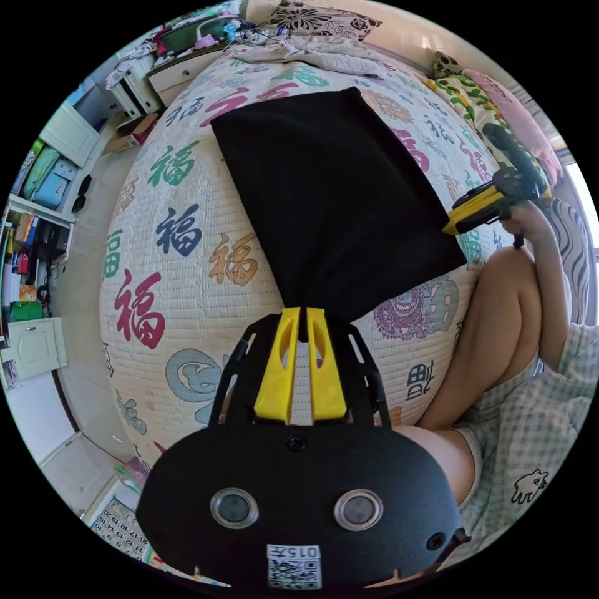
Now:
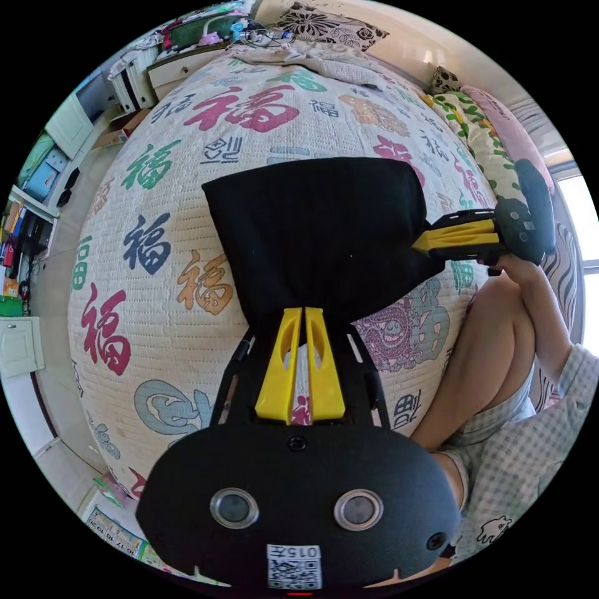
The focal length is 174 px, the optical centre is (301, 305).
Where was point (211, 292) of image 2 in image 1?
[239, 267]
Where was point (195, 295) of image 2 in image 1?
[225, 270]
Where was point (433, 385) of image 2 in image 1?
[446, 358]
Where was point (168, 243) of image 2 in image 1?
[199, 229]
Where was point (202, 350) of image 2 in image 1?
[232, 318]
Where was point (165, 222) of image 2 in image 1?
[195, 212]
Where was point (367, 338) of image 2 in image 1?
[380, 308]
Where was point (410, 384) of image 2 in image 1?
[423, 353]
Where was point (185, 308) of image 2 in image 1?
[216, 282]
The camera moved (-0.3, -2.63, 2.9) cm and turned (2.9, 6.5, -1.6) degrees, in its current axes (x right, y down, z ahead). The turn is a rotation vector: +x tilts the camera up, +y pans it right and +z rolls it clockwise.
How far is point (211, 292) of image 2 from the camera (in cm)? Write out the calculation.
In image 1: (239, 267)
Lens distortion: too large to triangulate
Depth ≈ 17.4 cm
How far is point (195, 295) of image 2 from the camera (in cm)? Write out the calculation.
In image 1: (225, 270)
Lens distortion: too large to triangulate
Depth ≈ 17.1 cm
